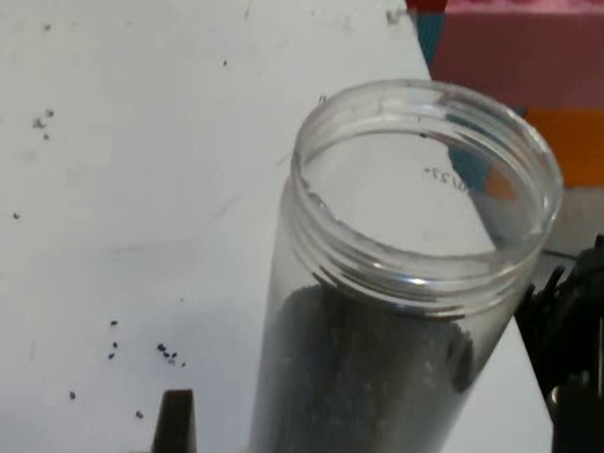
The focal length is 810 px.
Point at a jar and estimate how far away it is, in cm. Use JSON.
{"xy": [362, 255], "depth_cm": 17.8}
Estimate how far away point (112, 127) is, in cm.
46.7
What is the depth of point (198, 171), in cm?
44.6
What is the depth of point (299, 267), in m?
0.196
